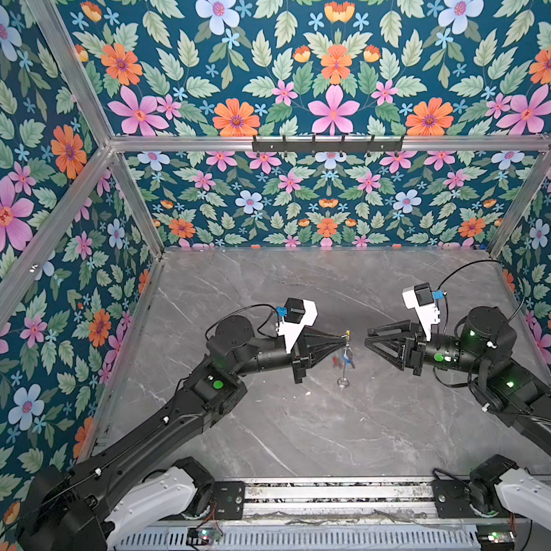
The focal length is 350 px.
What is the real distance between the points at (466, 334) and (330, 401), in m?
0.456
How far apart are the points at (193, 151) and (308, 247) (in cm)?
48.8
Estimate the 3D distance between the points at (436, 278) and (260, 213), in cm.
61.7
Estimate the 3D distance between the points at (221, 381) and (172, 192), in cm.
73.5
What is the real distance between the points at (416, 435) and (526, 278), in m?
0.627
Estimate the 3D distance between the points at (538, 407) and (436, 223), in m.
0.788
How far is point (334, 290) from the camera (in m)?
1.120
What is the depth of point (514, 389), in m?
0.527
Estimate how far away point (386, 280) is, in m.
1.148
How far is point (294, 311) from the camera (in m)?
0.542
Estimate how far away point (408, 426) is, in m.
0.861
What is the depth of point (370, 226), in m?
1.203
